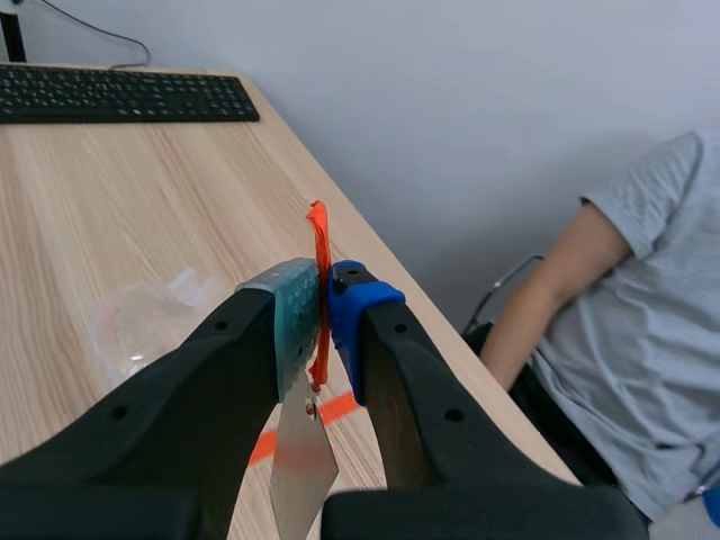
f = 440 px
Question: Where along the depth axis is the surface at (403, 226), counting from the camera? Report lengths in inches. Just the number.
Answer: 40.8

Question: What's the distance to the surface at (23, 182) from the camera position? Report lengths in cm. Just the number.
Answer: 50.7

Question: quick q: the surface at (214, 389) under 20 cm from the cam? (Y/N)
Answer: Y.

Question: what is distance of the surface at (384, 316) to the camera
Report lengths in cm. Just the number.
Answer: 9.5

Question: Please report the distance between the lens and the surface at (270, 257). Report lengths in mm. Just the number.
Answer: 564

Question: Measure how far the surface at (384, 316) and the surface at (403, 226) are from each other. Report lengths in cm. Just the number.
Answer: 95.2

